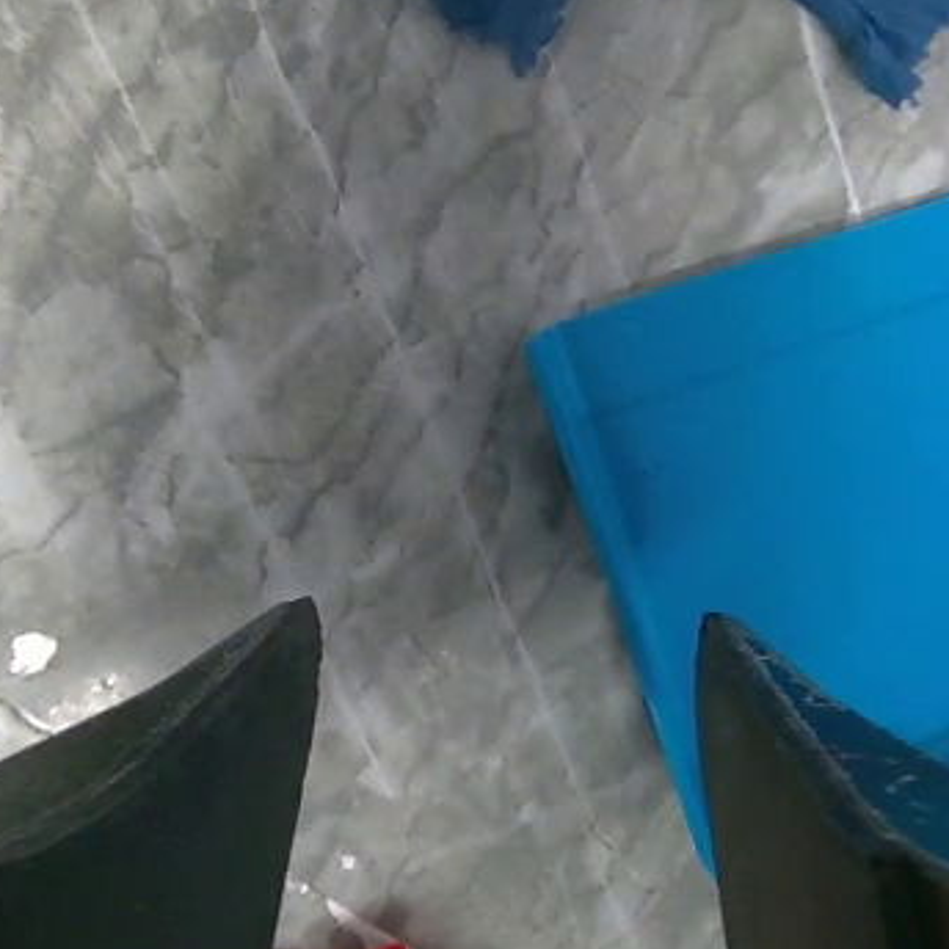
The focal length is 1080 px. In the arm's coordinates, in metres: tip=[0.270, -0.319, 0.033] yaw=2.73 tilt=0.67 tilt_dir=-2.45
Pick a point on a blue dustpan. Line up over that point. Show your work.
Blue dustpan: pixel (936, 442)
Where the gripper would land: (468, 578)
Gap right in the picture ~ 0.082 m
Gap up in the picture ~ 0.016 m
Picture right, in the arm's axes = (cos(yaw), sin(yaw)) = (cos(2.73), sin(2.73)) = (-0.916, 0.400)
Picture up, in the arm's axes = (-sin(yaw), cos(yaw)) = (-0.400, -0.916)
Move = gap right * picture right + gap up * picture up = 0.082 * (-0.916, 0.400) + 0.016 * (-0.400, -0.916) = (-0.082, 0.018) m
Goal = tip + move = (0.270, -0.319) + (-0.082, 0.018) = (0.188, -0.301) m
Distance to move = sqrt((-0.082)**2 + 0.018**2) = 0.084 m
Lined up already (within 0.02 m)? 0.084 >= 0.02, so no
